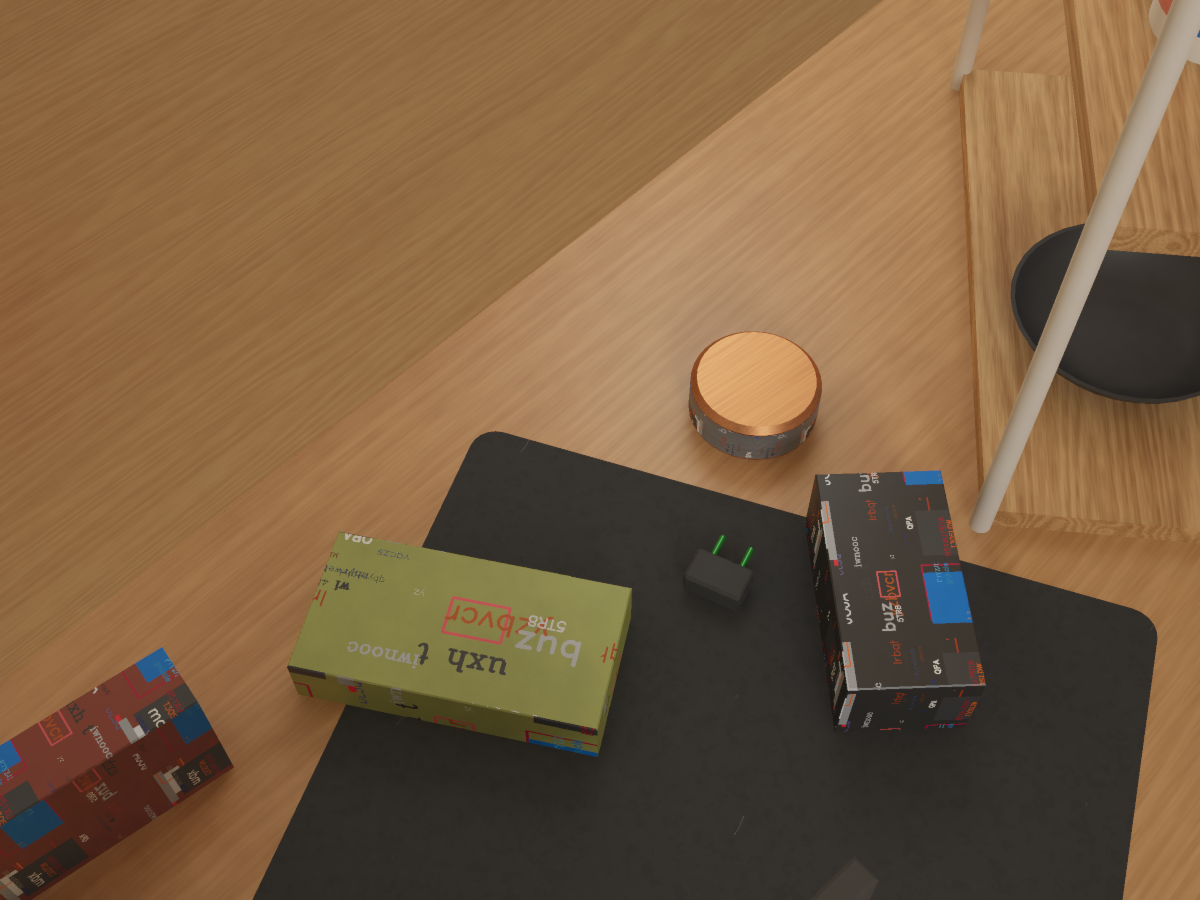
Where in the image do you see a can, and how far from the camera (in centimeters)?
(754,395), 91.2 centimeters

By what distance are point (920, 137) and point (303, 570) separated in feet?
1.883

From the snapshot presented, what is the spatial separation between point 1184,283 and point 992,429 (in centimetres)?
18.2

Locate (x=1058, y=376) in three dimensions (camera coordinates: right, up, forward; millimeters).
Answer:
(303, 49, 944)

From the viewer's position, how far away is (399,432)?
940 millimetres

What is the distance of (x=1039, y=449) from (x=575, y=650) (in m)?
0.332

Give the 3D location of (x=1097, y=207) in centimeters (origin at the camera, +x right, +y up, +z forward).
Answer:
(23.1, 11.3, 66.4)

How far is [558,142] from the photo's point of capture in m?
2.444

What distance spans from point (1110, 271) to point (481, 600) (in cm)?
49.5

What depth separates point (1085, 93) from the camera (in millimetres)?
730

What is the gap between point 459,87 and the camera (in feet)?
8.281

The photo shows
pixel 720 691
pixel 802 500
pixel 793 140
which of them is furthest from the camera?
pixel 793 140

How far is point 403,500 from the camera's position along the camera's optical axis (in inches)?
35.81

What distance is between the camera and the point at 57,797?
2.339 ft

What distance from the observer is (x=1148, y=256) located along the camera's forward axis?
38.51 inches

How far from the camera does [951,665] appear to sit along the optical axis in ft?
2.557

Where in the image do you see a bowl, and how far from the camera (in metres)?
[1118, 320], 0.965 metres

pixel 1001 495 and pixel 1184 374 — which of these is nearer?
pixel 1001 495

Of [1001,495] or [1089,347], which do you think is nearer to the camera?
[1001,495]
